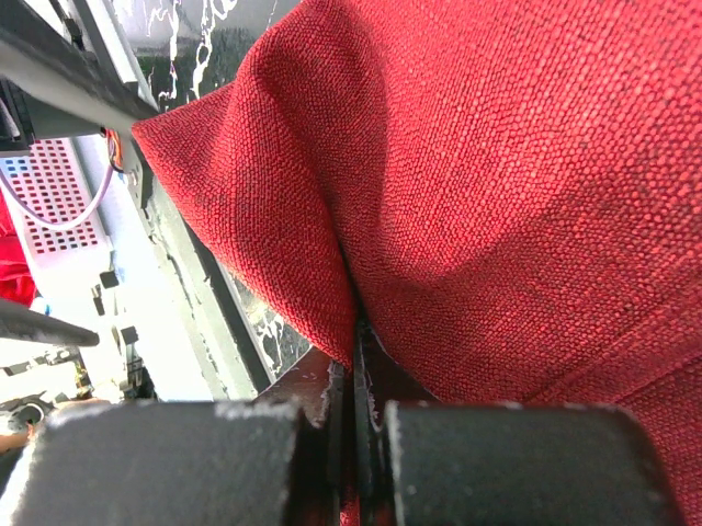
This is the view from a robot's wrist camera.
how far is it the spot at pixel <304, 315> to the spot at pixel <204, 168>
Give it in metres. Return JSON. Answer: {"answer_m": 0.045}
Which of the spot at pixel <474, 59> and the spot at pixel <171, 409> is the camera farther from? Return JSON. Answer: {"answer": "spot at pixel <474, 59>"}
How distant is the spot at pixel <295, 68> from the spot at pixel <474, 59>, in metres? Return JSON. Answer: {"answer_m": 0.049}
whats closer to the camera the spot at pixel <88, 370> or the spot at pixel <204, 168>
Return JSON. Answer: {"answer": "spot at pixel <204, 168>"}
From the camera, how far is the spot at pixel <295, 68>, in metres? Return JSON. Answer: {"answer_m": 0.109}
